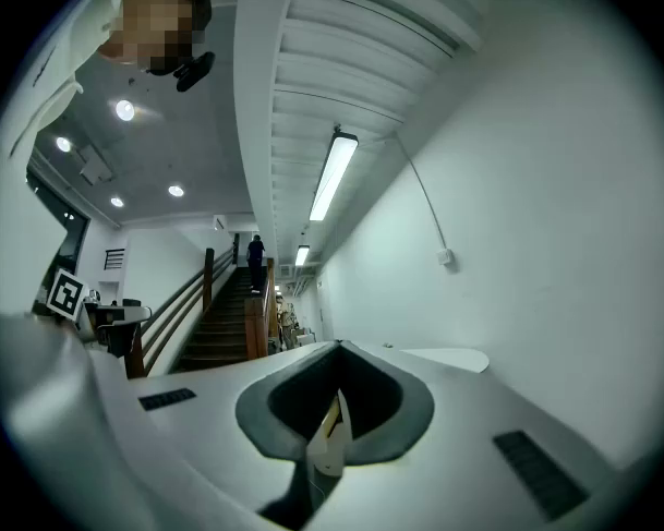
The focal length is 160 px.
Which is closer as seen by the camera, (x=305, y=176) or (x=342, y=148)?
(x=342, y=148)

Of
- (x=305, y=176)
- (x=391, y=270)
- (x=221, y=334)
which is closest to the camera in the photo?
(x=391, y=270)

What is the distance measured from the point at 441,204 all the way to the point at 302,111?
1.32m

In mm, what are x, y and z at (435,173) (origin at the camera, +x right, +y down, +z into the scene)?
(738, -659, 953)

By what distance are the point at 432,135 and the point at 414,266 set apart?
1.05 metres

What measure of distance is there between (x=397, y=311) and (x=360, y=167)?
1.64 meters

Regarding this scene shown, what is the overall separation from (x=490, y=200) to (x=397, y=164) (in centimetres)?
96.5

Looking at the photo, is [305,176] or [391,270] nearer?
[391,270]

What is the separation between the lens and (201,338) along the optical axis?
2224 millimetres

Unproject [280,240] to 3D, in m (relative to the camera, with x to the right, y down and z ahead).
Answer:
(-1.125, -0.546, 3.497)

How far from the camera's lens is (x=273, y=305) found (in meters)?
3.52

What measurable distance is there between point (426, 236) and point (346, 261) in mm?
1696

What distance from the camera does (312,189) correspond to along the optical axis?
204.8 centimetres

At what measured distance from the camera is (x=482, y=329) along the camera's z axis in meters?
0.69

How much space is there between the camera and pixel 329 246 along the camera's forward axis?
3623 mm

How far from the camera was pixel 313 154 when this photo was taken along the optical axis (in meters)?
1.50

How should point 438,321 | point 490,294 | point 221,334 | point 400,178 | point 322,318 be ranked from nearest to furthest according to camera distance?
point 490,294 → point 438,321 → point 400,178 → point 221,334 → point 322,318

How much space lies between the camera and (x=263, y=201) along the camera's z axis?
5.999ft

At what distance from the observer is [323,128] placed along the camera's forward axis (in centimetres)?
121.8

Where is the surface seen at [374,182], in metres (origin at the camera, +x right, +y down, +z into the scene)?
(0.489, -0.968, 1.743)

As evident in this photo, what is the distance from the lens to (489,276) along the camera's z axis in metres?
0.67

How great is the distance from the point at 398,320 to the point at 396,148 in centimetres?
167.2
